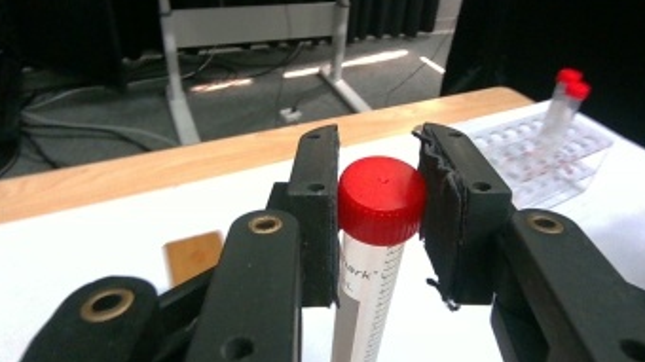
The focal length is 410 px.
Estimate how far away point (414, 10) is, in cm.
262.1
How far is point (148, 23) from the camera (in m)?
2.028
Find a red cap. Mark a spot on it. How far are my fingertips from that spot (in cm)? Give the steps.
Where the fingertips would meet: at (376, 174), depth ~ 11.4 cm
Red cap: at (382, 186), depth ~ 9.5 cm
Forward = object depth - fingertip depth = 9.5 - 11.4 = -1.9 cm
Right of the fingertips ~ 0.0 cm
Down from the fingertips ~ 0.2 cm
Total distance = sqrt(forward**2 + right**2 + down**2) = sqrt((-1.9)**2 + 0.0**2 + 0.2**2) = 1.9 cm
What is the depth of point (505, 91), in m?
0.745
